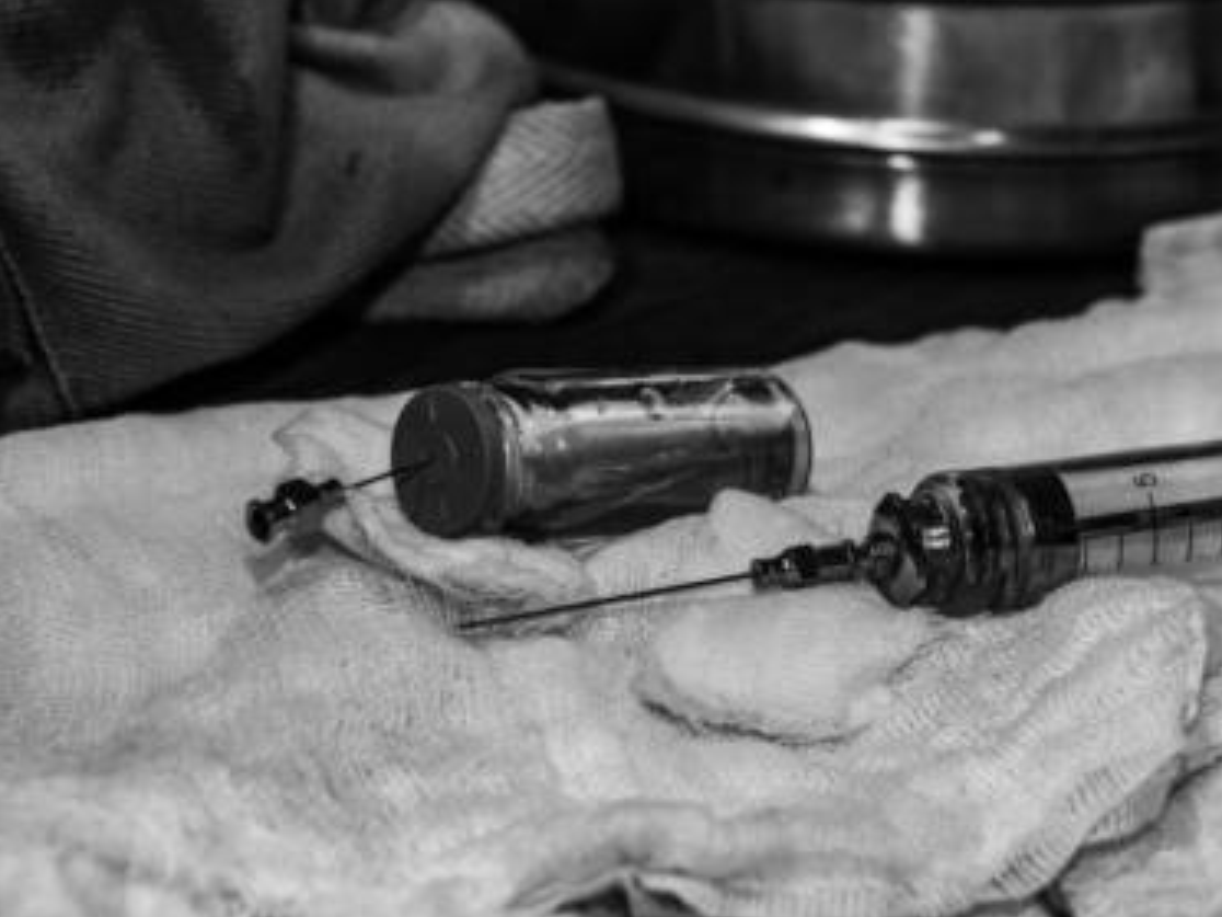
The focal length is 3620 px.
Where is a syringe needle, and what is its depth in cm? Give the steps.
Position in the image: (606, 599)
Edges: (461, 629), (750, 573)
Apparent size = √((750 - 461)² + (629 - 573)²) = 294 px
Real size ≈ 3.7 cm
Depth = focal length · real size / apparent size = 3620 · 3.7 / 294 = 45.6 cm
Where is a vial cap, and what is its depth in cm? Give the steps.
Position in the image: (451, 458)
Edges: (448, 382), (458, 534)
Apparent size = √((458 - 448)² + (534 - 382)²) = 152 px
Real size ≈ 2.0 cm
Depth = focal length · real size / apparent size = 3620 · 2.0 / 152 = 47.6 cm
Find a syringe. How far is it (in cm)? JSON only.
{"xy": [1174, 514], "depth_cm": 47.5}
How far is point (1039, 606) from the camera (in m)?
0.462
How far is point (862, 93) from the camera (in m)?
0.569
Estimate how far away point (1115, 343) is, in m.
0.533
